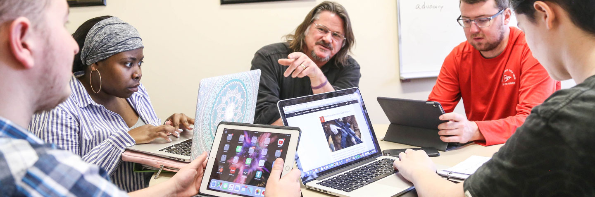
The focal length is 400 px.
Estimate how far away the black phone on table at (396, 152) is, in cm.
141.1
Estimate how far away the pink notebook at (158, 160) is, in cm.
125.8
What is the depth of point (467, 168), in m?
1.157
